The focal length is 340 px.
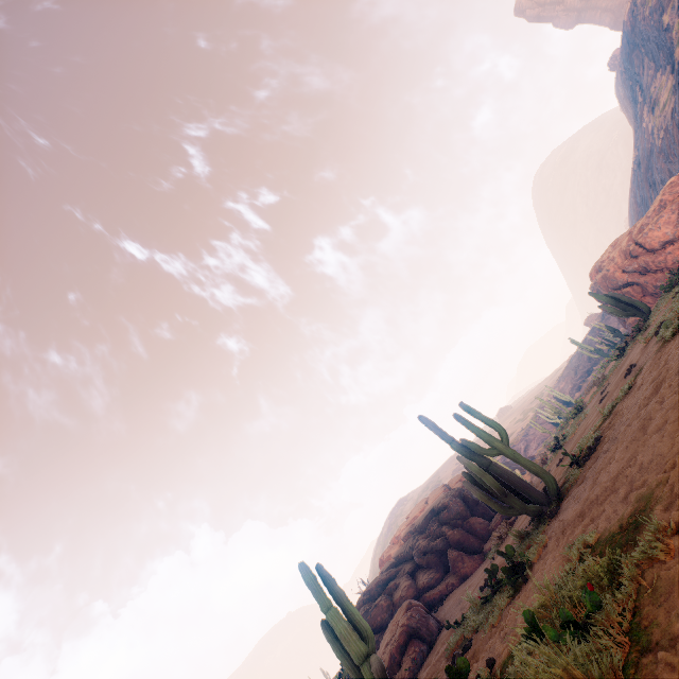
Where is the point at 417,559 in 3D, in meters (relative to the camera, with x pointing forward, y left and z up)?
(18.31, -4.21, -11.87)

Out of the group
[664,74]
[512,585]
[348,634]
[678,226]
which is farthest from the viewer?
[664,74]

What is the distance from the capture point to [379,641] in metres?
16.6

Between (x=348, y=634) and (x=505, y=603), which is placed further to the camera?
(x=348, y=634)

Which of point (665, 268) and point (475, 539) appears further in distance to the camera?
point (665, 268)

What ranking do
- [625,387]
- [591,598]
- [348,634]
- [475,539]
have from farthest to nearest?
[475,539]
[625,387]
[348,634]
[591,598]

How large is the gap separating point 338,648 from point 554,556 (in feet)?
17.6

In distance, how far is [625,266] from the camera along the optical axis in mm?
24812

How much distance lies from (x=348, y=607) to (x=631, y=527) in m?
6.96

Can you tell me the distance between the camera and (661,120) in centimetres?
4359

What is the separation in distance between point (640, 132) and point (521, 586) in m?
76.3

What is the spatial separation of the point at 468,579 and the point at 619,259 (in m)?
24.9

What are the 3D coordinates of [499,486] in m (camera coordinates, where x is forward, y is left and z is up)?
(8.17, -3.84, -3.54)

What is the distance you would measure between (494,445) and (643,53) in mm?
77992

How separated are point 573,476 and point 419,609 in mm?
9392

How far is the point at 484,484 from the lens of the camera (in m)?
8.55

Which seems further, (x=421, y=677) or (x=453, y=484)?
(x=453, y=484)

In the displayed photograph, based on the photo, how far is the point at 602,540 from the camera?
3.62 m

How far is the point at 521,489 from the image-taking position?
28.1ft

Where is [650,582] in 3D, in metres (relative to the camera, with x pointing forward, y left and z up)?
(2.28, -2.09, -1.63)

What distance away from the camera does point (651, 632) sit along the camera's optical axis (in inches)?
76.6

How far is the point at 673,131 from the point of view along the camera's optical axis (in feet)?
125

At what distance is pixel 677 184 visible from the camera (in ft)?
72.8
